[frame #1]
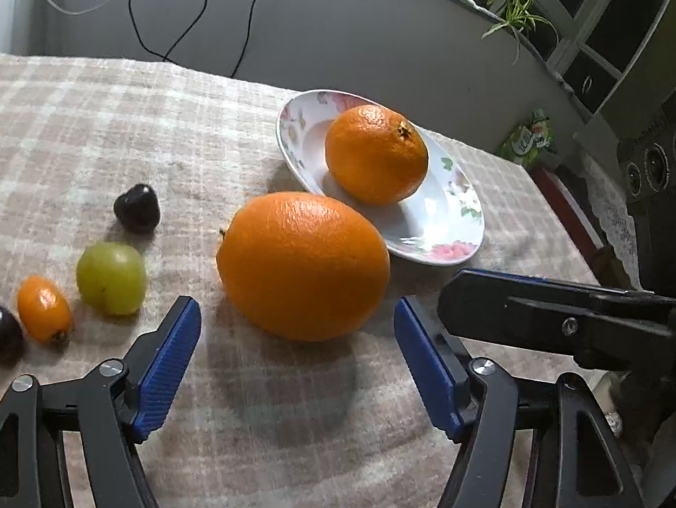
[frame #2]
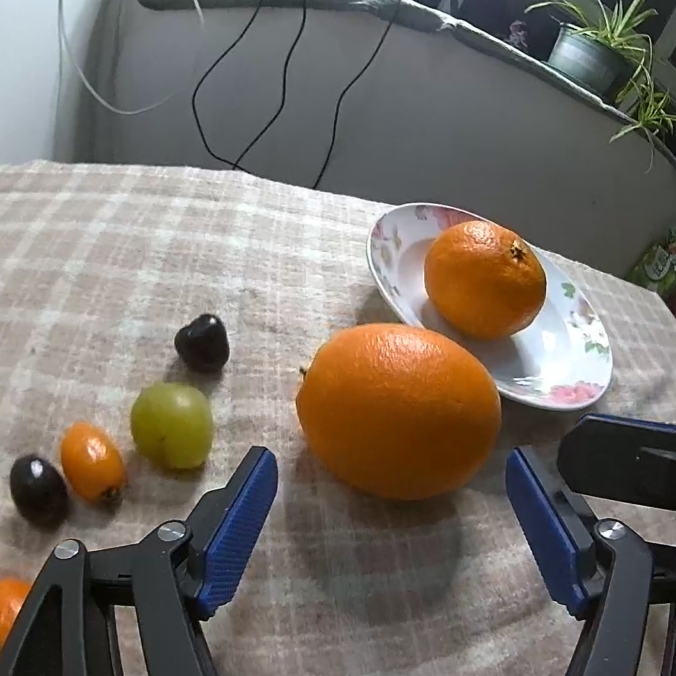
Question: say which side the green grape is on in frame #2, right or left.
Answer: Left

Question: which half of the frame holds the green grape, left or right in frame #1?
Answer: Left

